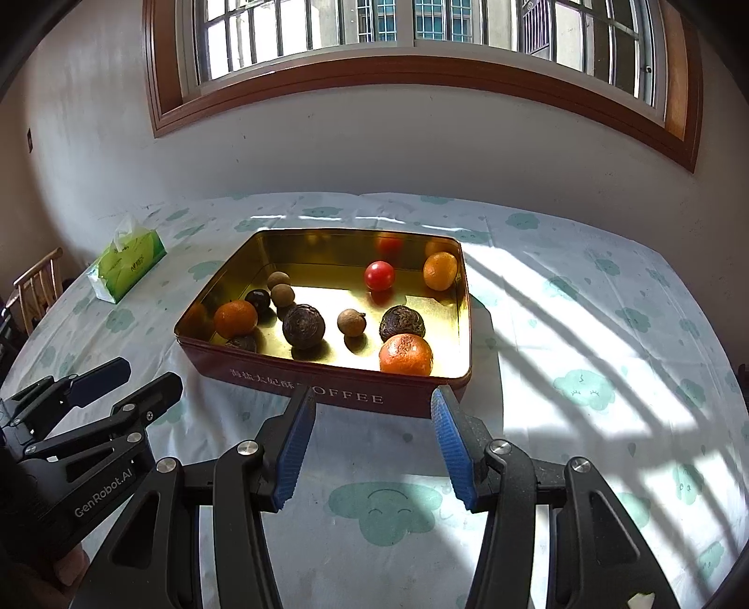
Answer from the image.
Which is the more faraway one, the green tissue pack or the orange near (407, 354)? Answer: the green tissue pack
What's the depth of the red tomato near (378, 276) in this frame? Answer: 28 centimetres
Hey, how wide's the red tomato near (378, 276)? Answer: 3 centimetres
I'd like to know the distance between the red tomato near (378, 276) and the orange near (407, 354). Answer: 11 centimetres
